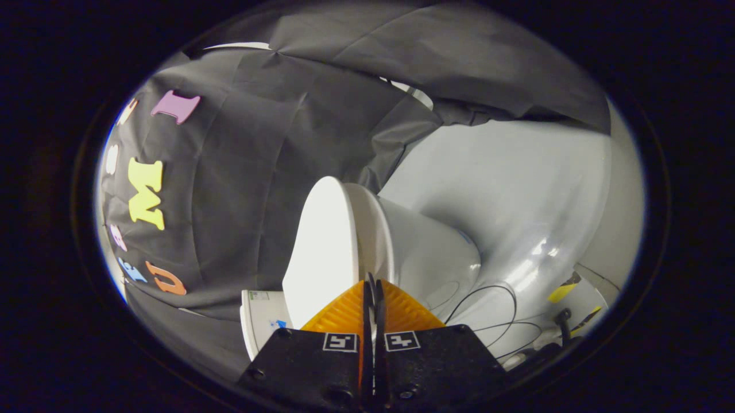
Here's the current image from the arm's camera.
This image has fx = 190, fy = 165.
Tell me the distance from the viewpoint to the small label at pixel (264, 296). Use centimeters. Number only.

47.3

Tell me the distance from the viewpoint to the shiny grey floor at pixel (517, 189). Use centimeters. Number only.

43.1

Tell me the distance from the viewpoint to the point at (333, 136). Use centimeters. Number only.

87.4

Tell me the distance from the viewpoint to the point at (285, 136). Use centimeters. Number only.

77.9

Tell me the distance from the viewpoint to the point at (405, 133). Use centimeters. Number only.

86.1

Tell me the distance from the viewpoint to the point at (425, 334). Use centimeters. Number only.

6.4

